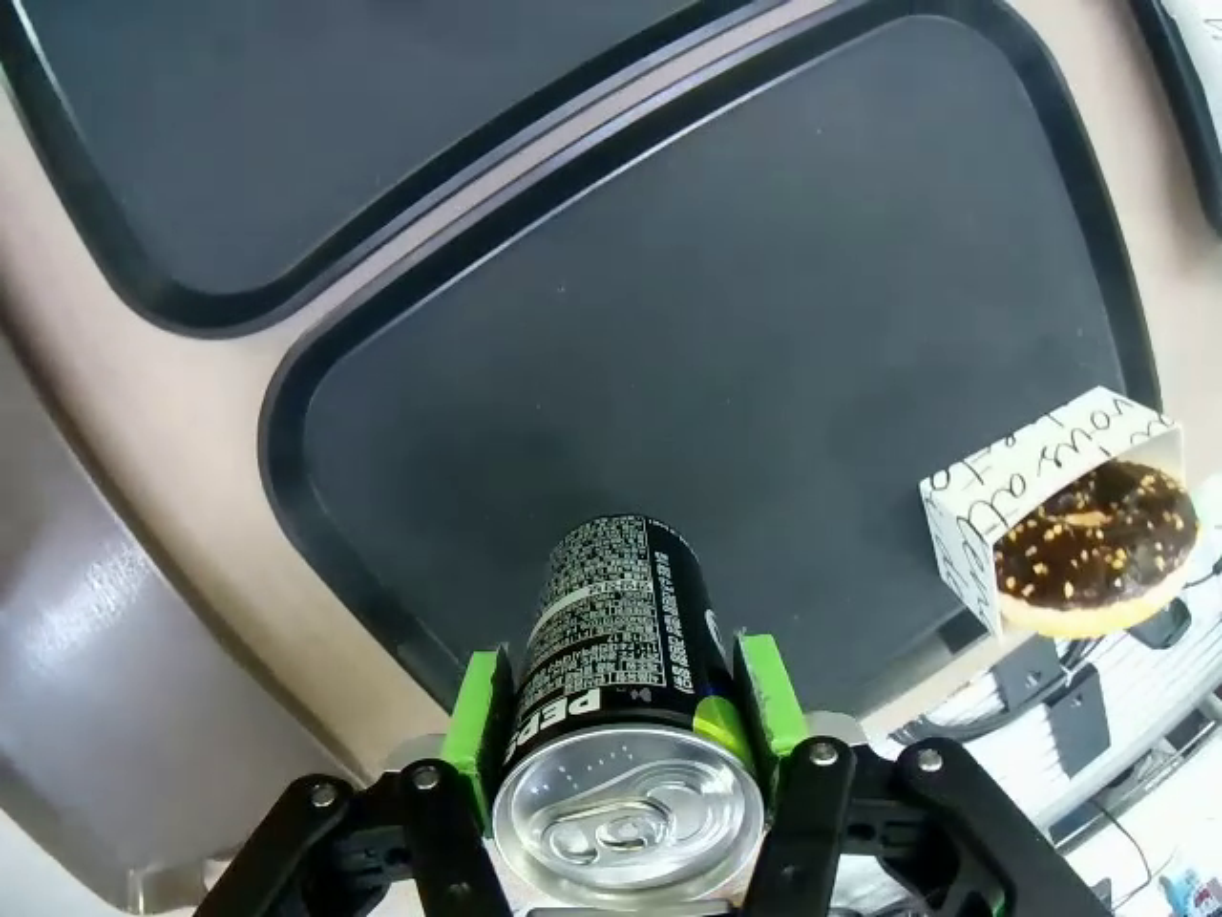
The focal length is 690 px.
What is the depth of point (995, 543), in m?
0.226
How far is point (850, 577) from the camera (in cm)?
27.4
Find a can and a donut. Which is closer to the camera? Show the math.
Can: at (631, 803), depth ≈ 11.5 cm
Donut: at (1093, 564), depth ≈ 19.2 cm
Compare the depths: 11.5 < 19.2
Closer to the camera: can
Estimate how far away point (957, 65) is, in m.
0.202
